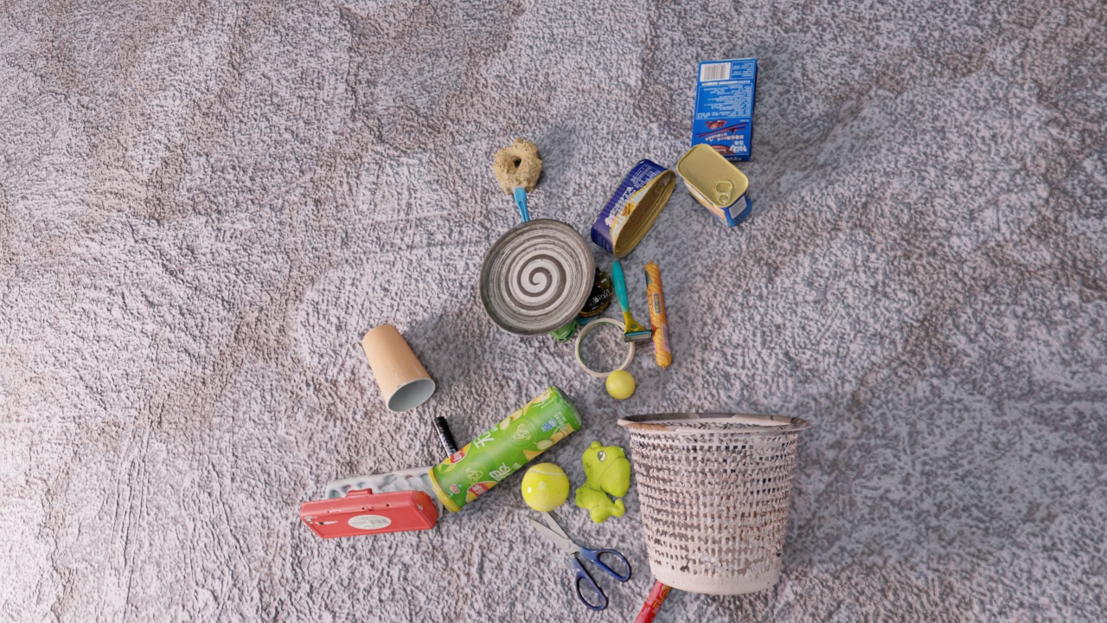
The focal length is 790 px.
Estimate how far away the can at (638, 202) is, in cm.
114.7
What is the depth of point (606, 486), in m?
1.058
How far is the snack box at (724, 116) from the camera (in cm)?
116.5
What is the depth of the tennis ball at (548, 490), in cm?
108.1
